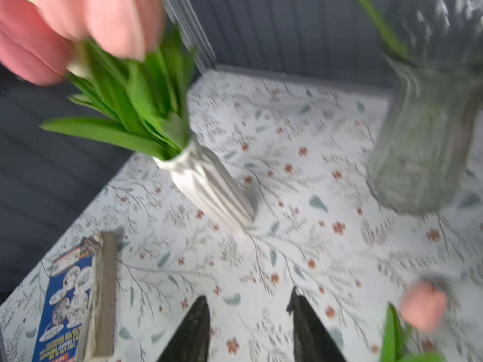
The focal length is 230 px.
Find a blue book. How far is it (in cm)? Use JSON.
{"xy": [76, 331], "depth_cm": 35.5}
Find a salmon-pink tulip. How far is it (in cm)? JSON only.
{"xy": [125, 6], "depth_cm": 10.0}
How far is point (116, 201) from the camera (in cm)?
52.3
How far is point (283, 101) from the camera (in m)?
0.50
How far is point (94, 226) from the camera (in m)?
0.51
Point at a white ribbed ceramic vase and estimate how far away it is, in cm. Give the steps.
Location: (199, 175)
Opposite edges: (192, 201), (227, 170)
Apparent span = sqrt((227 - 192)**2 + (201 - 170)**2) = 47 px
Actual span ~ 5.4 cm
Depth = focal length * actual span / apparent span = 230 * 5.4 / 47 = 26.4 cm
